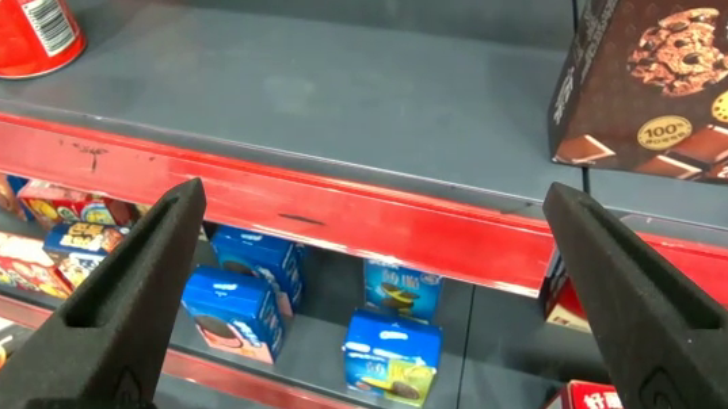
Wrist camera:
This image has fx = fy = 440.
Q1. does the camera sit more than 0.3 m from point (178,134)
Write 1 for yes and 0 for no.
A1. 0

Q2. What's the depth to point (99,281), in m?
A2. about 0.080 m

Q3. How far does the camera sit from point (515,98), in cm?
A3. about 26.5 cm

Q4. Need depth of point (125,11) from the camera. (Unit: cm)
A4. about 35.0 cm

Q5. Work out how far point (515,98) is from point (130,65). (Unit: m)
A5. about 0.254 m

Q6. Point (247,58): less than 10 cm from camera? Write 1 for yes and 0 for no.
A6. 0

